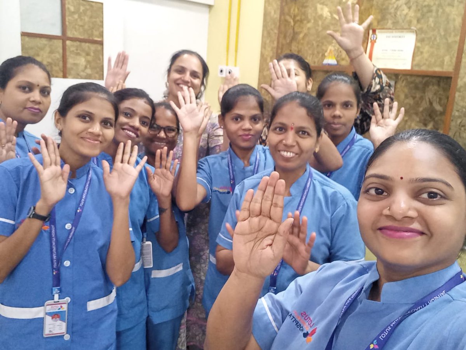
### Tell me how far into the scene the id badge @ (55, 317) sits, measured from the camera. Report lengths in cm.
155.3 cm

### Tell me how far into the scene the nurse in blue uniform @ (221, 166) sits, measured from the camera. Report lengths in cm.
202.2 cm

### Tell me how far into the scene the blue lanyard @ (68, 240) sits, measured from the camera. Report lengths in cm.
157.1 cm

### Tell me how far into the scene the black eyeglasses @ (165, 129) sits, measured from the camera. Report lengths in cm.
200.7 cm

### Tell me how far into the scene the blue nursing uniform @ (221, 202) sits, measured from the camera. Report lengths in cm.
197.1 cm

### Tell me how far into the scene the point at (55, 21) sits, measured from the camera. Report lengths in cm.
282.2 cm

